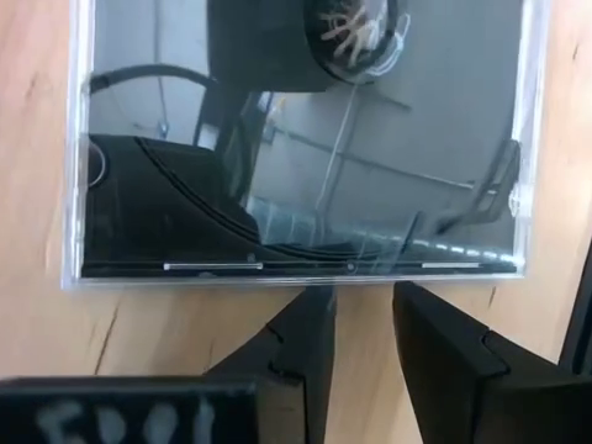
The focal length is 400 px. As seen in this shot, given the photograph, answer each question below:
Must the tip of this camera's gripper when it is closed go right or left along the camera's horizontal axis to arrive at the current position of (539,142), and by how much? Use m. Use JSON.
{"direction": "right", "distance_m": 0.069}

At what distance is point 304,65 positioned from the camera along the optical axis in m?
0.124

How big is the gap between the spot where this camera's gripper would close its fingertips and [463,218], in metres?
0.052

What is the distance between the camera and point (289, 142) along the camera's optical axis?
0.125 metres

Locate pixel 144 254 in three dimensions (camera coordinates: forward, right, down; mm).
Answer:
(115, -42, 9)

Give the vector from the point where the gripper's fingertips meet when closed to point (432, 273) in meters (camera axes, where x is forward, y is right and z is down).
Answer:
(0.024, 0.027, -0.003)

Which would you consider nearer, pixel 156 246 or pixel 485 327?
pixel 485 327

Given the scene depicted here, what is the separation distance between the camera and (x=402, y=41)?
0.412 ft

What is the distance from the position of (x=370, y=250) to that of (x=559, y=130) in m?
0.085

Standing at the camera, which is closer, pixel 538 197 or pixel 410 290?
pixel 410 290

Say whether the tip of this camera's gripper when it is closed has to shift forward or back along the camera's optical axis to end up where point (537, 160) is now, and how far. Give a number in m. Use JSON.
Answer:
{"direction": "forward", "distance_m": 0.030}

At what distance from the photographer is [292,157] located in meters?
0.125

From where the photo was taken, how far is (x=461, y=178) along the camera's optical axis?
0.134 metres

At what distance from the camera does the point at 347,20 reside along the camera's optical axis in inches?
4.78

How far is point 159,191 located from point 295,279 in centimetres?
4.7

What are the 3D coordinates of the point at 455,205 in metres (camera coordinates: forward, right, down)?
(0.134, 0.055, -0.006)

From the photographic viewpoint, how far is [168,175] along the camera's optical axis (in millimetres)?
119

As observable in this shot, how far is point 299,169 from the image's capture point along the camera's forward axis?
125mm

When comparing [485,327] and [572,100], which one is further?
[572,100]

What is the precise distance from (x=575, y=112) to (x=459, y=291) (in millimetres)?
80

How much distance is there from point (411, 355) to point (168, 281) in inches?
2.74

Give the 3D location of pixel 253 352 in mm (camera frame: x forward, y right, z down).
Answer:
(65, -7, 21)

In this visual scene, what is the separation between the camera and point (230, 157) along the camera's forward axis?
12.2cm
